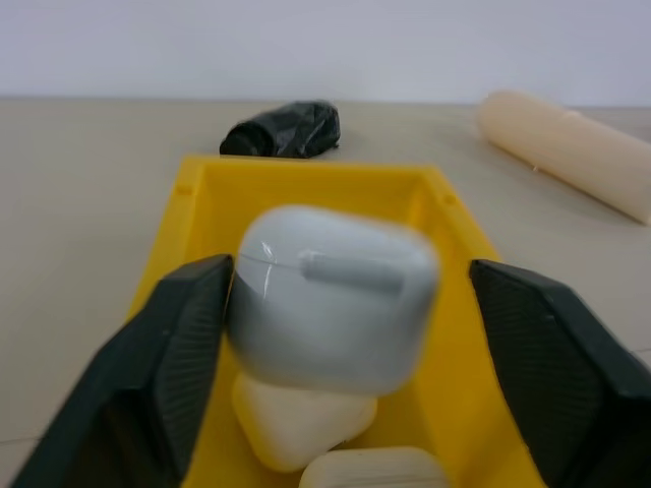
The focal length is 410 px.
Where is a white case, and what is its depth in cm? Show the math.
Position in the image: (385, 467)
Edges: (307, 467), (439, 467)
Size in the image = 439 - 307 = 132 px
Real size: about 4.7 cm
Distance = focal length * real size / size in the image = 410 * 4.7 / 132 = 14.6 cm
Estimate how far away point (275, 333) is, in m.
0.090
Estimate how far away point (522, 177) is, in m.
0.434
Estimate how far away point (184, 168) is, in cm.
18.5
